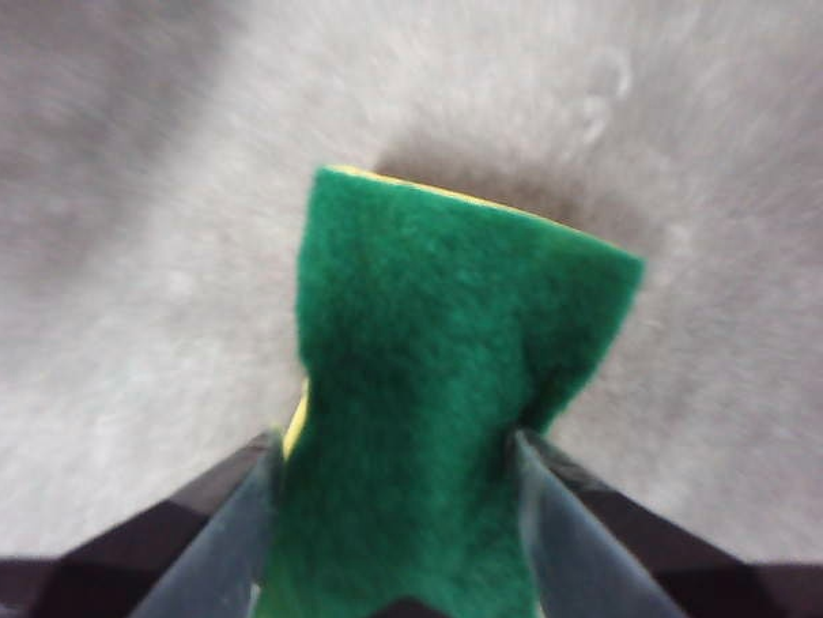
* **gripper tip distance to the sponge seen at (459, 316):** 32 mm
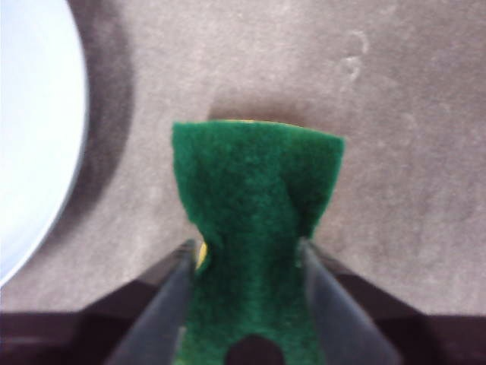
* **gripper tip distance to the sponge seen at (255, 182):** 27 mm
